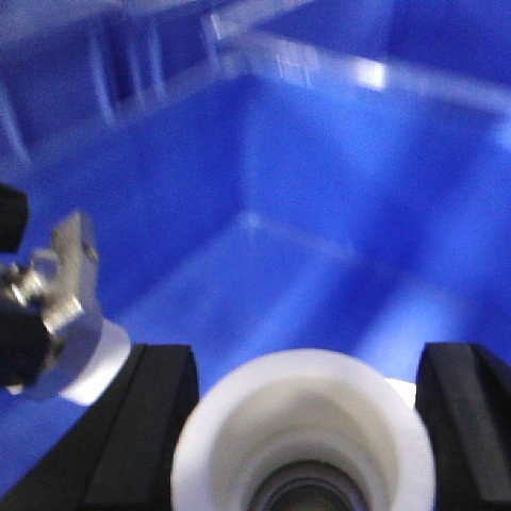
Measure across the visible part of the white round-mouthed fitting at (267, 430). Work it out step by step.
Actual size ~ 4.2 cm
Endpoints: (182, 430), (425, 430)
Size in pixels = 425 - 182 = 243 px
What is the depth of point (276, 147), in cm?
45.3
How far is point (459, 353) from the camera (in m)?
0.104
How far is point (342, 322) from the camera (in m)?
0.421
